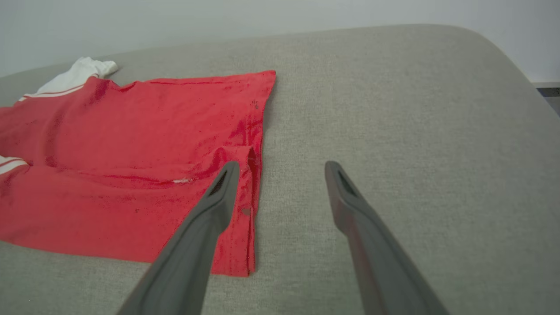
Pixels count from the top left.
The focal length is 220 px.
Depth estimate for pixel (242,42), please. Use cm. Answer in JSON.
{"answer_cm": 36}

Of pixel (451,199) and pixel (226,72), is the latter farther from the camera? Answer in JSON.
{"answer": true}

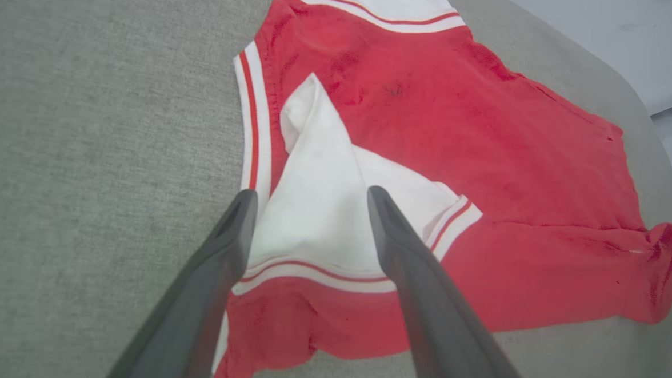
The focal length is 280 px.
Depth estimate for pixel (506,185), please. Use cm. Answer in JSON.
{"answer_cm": 22}

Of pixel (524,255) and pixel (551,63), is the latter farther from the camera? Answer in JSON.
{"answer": true}

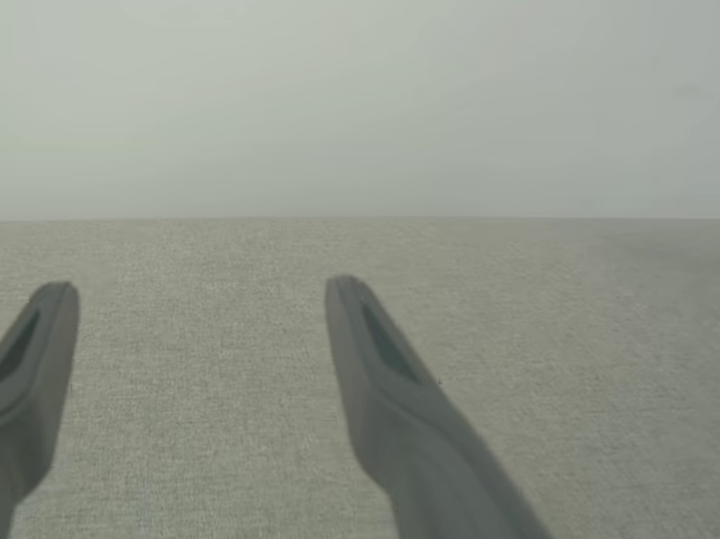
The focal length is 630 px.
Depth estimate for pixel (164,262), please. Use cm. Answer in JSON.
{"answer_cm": 40}

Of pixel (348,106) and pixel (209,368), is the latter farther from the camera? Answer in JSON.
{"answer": false}

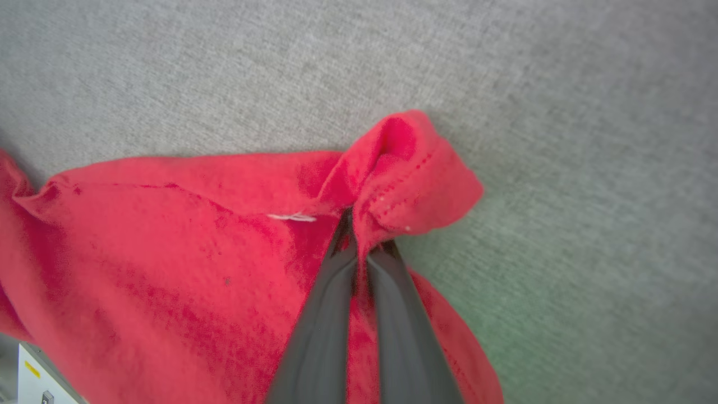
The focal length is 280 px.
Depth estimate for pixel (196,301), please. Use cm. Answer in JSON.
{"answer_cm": 12}

